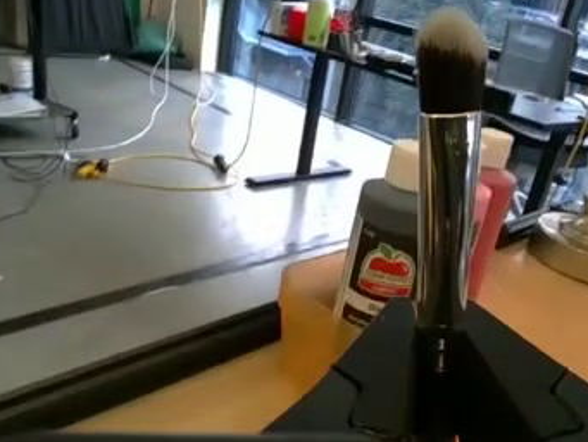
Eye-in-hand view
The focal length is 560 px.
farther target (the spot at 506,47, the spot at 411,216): The spot at 506,47
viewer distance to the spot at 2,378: 1.5 meters
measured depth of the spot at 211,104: 4.2 meters
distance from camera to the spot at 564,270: 0.6 meters
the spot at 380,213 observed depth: 0.3 meters
